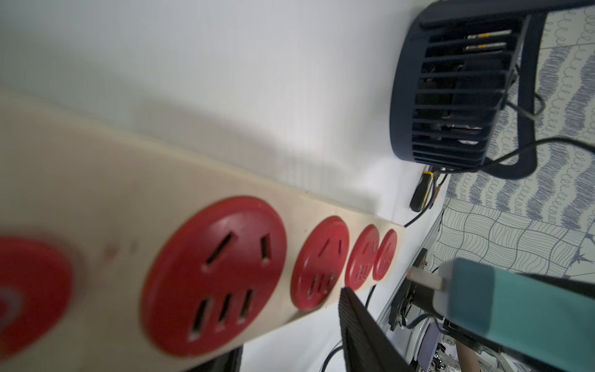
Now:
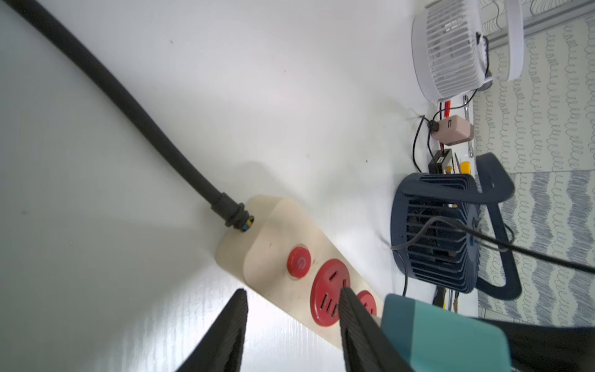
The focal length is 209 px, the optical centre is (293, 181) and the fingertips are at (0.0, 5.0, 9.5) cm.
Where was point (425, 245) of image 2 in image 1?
[439, 105]
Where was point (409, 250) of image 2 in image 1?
[415, 118]
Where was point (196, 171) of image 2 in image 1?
out of view
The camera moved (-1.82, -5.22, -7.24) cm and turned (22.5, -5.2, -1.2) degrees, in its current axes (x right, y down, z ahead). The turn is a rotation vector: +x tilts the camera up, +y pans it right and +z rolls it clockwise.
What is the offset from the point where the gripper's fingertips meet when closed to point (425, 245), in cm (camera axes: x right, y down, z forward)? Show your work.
Match in image 1: (439, 105)
Lens distortion: small, but non-square pixels can throw off triangulation
Estimated depth ≈ 22.2 cm
Right of the camera ≈ 14.1 cm
Down from the camera ≈ 6.4 cm
Offset = (right, down, depth) - fingertips = (14.1, 6.4, 22.2) - (0.0, 5.0, 9.5) = (14.1, 1.4, 12.7) cm
Would closing now pinch that exact spot? no
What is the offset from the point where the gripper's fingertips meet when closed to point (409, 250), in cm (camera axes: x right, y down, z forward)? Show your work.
Match in image 1: (415, 118)
Lens distortion: small, but non-square pixels can throw off triangulation
Estimated depth ≈ 23.5 cm
Right of the camera ≈ 13.1 cm
Down from the camera ≈ 7.3 cm
Offset = (right, down, depth) - fingertips = (13.1, 7.3, 23.5) - (0.0, 5.0, 9.5) = (13.1, 2.3, 14.0) cm
Would closing now pinch that exact spot? no
